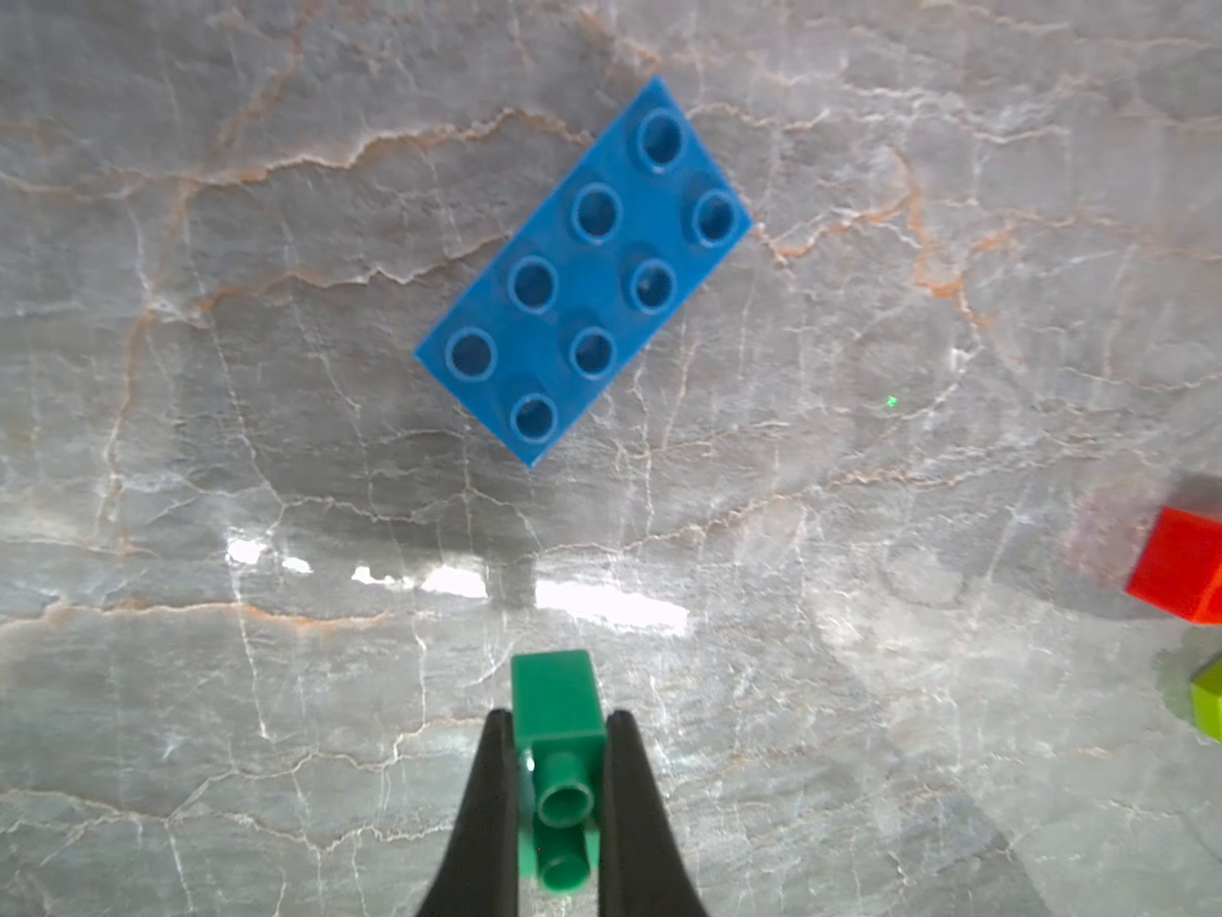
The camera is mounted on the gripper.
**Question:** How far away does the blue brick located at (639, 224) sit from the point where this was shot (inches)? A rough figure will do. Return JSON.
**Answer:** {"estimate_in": 4}

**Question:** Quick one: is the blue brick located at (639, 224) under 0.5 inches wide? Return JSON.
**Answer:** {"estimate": false}

